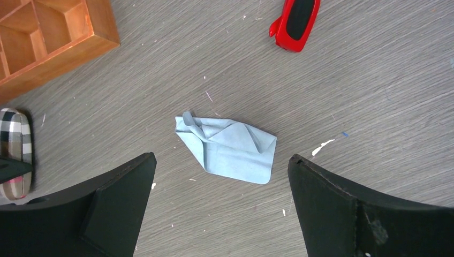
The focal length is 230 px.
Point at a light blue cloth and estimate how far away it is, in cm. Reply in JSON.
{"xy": [232, 148], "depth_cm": 28.9}
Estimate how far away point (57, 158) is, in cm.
39.3
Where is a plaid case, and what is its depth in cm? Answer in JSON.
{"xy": [14, 127], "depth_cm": 38.3}
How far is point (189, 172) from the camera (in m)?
0.314
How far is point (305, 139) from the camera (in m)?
0.265
